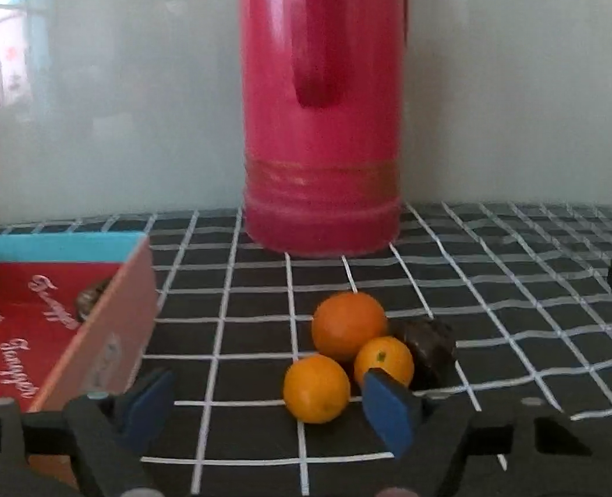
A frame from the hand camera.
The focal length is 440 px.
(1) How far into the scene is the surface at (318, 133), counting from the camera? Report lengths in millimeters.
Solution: 331
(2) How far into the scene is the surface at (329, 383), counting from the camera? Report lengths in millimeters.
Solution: 189
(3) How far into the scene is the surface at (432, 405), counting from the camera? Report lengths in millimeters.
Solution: 94
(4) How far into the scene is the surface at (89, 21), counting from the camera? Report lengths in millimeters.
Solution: 400
